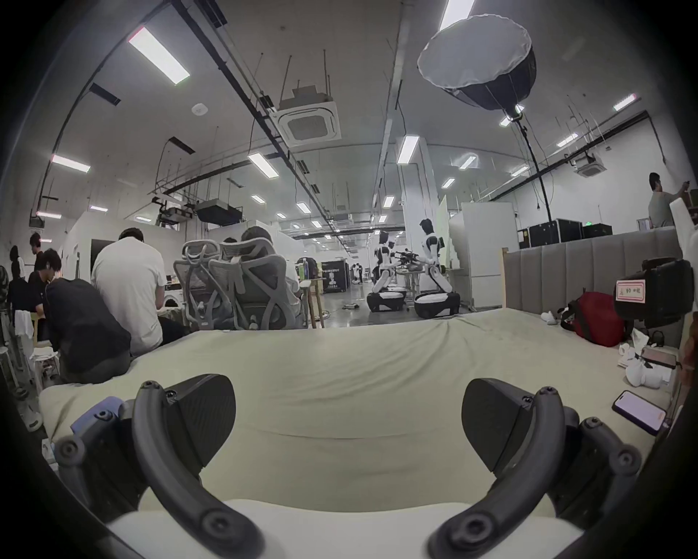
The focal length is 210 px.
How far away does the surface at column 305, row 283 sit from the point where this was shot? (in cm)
153.2 cm, roughly.
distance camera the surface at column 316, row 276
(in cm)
Close to 228.1 cm.
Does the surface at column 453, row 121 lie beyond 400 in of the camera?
no
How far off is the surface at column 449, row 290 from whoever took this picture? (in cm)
Approximately 296.4 cm.
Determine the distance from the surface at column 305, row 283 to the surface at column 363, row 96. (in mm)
~4831 mm
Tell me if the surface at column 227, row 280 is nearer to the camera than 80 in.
yes
